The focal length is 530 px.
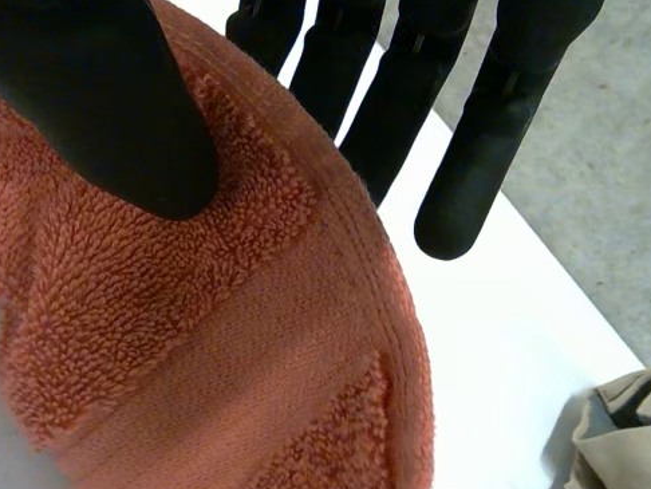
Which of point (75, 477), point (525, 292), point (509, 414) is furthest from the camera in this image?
point (525, 292)

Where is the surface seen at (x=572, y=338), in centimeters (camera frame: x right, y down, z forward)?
(20.3, 7.7, 45.2)

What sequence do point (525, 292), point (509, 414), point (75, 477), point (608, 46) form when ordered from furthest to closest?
point (608, 46), point (525, 292), point (509, 414), point (75, 477)

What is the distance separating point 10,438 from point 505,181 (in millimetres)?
563

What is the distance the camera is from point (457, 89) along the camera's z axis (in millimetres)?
603

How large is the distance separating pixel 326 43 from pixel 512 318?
0.310 meters

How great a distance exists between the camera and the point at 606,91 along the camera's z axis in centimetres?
53.7

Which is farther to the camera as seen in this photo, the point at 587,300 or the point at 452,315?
the point at 587,300

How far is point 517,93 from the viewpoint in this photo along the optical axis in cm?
11.9

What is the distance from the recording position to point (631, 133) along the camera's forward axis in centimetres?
53.5

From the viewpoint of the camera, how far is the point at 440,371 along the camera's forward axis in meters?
0.286

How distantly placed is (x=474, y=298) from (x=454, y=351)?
7.4 cm

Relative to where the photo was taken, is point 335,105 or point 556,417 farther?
point 556,417

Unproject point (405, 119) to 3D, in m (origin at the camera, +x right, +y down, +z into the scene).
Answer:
(0.019, -0.031, 0.133)

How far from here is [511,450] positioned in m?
0.284

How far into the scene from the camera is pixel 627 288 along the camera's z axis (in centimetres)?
56.5

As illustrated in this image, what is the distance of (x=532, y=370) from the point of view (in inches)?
14.20

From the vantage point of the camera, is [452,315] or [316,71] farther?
[452,315]

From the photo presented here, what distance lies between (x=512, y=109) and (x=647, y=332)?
54.4 cm

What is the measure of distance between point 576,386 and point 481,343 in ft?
0.349

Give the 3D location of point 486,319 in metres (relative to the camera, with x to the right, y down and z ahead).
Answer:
(0.107, 0.050, 0.364)

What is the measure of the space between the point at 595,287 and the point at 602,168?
12.5 centimetres

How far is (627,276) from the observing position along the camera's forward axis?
0.563 meters
